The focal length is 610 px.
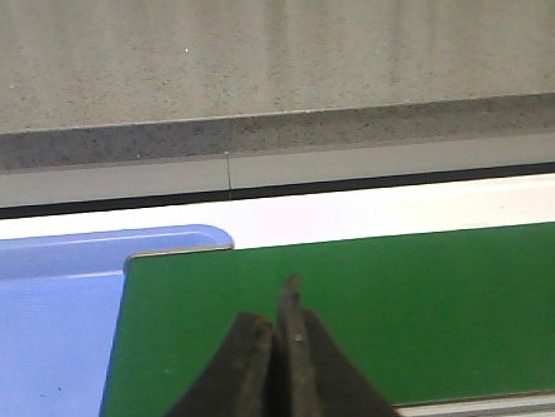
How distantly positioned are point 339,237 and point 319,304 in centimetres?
17.8

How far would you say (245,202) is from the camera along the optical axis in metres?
0.627

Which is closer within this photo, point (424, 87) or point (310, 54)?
point (424, 87)

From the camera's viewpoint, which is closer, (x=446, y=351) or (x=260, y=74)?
(x=446, y=351)

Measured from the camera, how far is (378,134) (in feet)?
1.962

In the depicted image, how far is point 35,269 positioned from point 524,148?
48.3 centimetres

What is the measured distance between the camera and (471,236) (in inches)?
17.64

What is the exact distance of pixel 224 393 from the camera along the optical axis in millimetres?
86

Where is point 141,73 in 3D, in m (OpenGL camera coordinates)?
(-0.151, 0.150, -0.682)

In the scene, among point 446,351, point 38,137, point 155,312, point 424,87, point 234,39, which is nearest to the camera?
point 446,351

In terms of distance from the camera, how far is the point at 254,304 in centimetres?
40.1

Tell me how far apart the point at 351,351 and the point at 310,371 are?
283mm

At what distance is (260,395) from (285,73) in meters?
0.598

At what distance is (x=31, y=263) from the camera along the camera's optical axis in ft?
1.731

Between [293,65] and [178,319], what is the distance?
377mm

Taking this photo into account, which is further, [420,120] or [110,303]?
[420,120]

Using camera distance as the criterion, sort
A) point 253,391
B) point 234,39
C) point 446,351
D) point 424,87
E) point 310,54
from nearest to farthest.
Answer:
1. point 253,391
2. point 446,351
3. point 424,87
4. point 310,54
5. point 234,39

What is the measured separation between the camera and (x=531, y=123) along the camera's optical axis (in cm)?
60.4

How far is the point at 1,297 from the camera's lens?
51.6 centimetres

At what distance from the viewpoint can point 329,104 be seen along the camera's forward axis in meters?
0.591

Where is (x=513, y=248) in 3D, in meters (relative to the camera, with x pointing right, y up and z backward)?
(0.166, -0.028, -0.434)

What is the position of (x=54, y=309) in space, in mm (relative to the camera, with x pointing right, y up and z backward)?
(-182, -82, -500)

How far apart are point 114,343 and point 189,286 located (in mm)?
65
